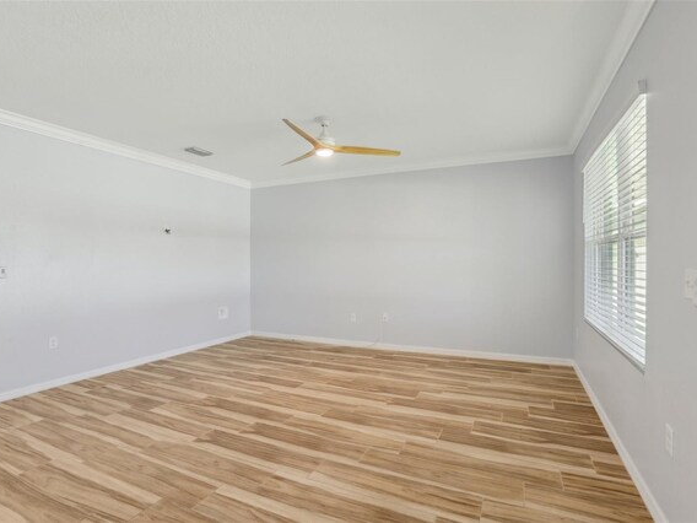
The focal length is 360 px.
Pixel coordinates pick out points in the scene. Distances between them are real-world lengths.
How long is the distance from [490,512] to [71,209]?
449 cm

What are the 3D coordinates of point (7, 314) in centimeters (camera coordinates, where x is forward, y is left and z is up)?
(331, 311, -49)

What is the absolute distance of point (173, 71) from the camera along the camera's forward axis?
2.52m

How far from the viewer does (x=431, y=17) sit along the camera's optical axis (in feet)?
6.41

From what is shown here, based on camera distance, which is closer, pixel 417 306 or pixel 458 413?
pixel 458 413

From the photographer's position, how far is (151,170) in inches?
178

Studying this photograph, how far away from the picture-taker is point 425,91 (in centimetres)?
279

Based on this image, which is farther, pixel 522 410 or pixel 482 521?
pixel 522 410

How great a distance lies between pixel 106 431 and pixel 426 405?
250 cm

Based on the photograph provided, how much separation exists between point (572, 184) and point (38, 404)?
19.2 ft

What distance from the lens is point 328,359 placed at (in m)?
4.61

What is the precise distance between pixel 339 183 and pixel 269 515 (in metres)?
4.38

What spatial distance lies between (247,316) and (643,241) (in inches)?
213

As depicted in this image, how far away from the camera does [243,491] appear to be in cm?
195

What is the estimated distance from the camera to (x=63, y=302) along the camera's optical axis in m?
3.69

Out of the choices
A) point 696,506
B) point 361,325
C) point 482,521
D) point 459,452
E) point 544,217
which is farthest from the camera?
point 361,325

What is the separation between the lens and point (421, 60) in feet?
7.76

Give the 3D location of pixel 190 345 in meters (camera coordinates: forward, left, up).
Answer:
(5.06, 2.22, -1.19)

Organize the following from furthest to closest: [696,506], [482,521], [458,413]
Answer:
[458,413], [482,521], [696,506]

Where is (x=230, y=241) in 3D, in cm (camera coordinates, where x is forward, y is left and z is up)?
(571, 189, 32)

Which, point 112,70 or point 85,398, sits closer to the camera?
point 112,70

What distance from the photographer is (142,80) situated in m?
2.64

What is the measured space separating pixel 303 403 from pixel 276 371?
103cm
